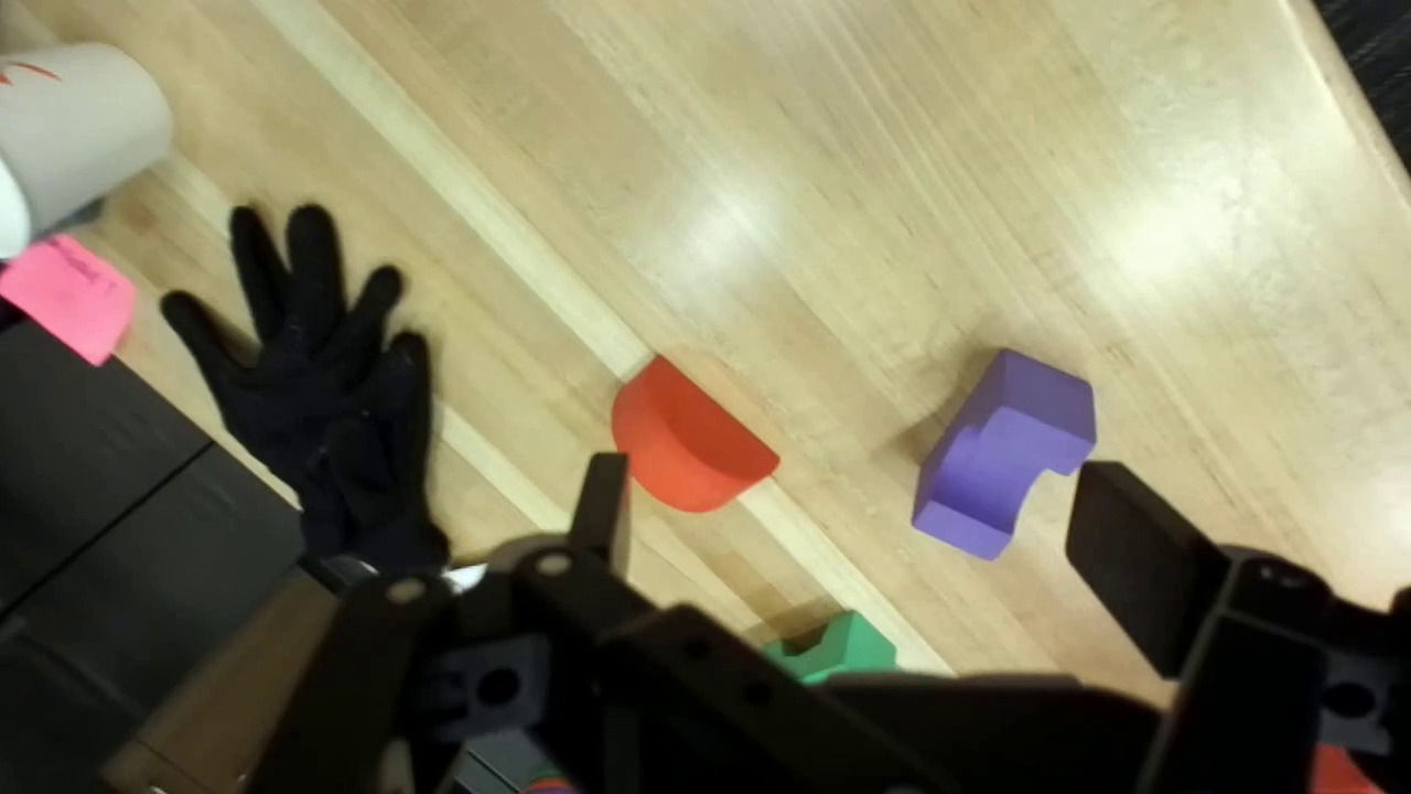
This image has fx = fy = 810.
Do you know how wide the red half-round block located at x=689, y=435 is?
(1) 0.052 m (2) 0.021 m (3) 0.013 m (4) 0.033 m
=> (1)
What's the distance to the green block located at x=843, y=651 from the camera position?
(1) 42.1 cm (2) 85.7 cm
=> (1)
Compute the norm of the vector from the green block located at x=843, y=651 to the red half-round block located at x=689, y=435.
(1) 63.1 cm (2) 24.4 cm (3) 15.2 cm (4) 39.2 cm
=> (3)
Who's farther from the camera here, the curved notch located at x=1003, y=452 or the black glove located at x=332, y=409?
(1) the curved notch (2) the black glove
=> (2)
